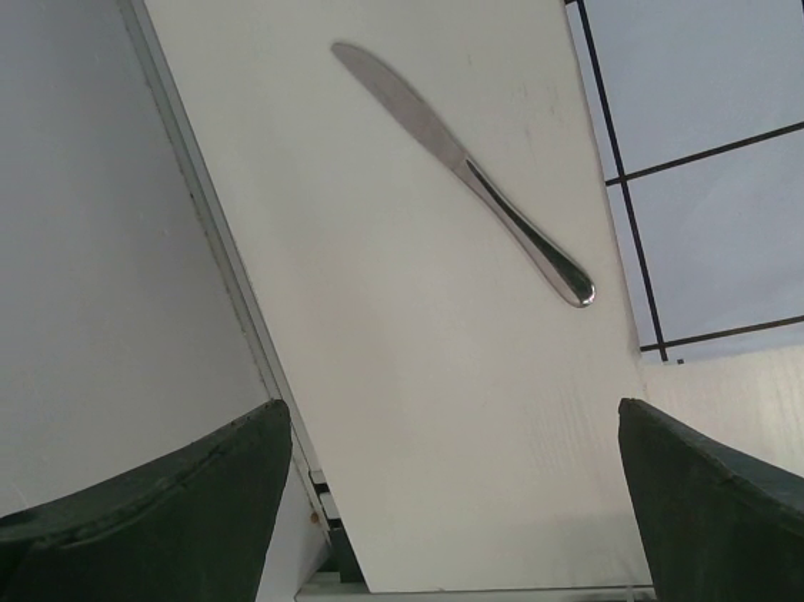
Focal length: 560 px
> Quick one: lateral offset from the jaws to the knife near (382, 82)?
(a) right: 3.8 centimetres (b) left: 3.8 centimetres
(b) left: 3.8 centimetres
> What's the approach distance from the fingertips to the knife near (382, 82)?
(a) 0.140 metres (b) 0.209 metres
(b) 0.209 metres
